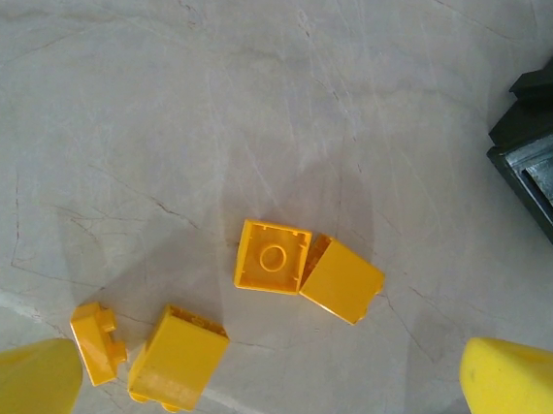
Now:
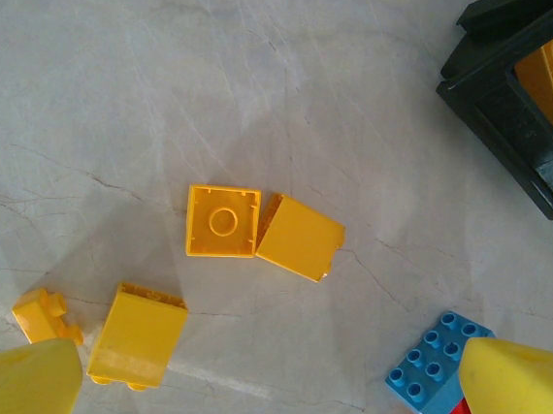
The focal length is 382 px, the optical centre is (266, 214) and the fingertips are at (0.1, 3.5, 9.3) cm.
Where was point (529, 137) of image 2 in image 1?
out of view
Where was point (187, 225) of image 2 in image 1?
[238, 257]
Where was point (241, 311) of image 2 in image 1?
[275, 344]
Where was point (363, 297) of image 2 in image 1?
[392, 343]
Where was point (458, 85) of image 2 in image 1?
[509, 152]
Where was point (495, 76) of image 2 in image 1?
[546, 147]
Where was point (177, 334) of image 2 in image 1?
[215, 362]
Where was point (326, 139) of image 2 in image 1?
[375, 187]
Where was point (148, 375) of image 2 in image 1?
[184, 399]
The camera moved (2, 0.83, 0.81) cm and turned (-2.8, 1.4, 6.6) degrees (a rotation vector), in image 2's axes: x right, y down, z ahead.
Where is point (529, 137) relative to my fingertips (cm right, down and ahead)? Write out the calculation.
In image 1: out of view, so can't triangulate
Depth by eye ≈ 19.6 cm
Right of the camera = (x − centre x) × depth / focal length = (529 − 266) × 19.6 / 382 = 13.5 cm
Down from the camera = (y − centre y) × depth / focal length = (137 − 214) × 19.6 / 382 = -4.0 cm
From the fingertips = (right, down, depth) − fingertips = (13.5, -4.0, 19.6) − (0.1, 3.5, 9.3) = (13.4, -7.5, 10.3) cm
Between the fingers? no
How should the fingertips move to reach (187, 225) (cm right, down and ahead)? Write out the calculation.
In image 1: (238, 257)
Lens distortion: small
Corrected for the turn = (238, 257) rotated by (2.8, -1.4, -6.6) degrees = (233, 242)
Parallax in x = 233 − 187 = 46 px
Pixels from centre = 233 − 266 = -33 px
Depth = (focal length × move right − pixels from centre × move ahead) / parallax = (382 × 2 − (-33) × 0.81) / 46 = (764 − (-26.73)) / 46 = 790.73 / 46 = 17.2 cm
Right of the camera = (x − centre x) × depth / focal length = (187 − 266) × 17.2 / 382 = -3.6 cm
Down from the camera = (y − centre y) × depth / focal length = (225 − 214) × 17.2 / 382 = 0.5 cm
From the fingertips = (right, down, depth) − fingertips = (-3.6, 0.5, 17.2) − (0.1, 3.5, 9.3) = (-3.7, -3.0, 7.9) cm
Between the fingers? no
